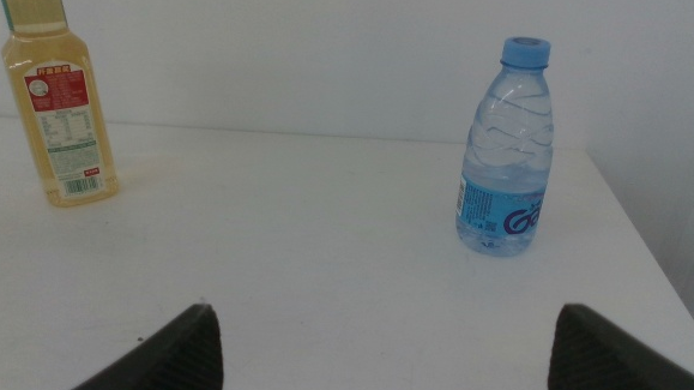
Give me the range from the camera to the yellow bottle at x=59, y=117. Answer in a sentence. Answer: The distance from the camera to the yellow bottle at x=59, y=117 is 0.442 metres.
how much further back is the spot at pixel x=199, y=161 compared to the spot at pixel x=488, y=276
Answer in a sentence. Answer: The distance from the camera to the spot at pixel x=199, y=161 exceeds that to the spot at pixel x=488, y=276 by 0.158 metres.
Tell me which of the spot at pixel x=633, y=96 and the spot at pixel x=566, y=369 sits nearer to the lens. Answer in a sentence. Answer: Depth-wise, of the spot at pixel x=633, y=96 and the spot at pixel x=566, y=369, the nearer is the spot at pixel x=566, y=369.
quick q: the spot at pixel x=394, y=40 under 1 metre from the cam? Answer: Yes.
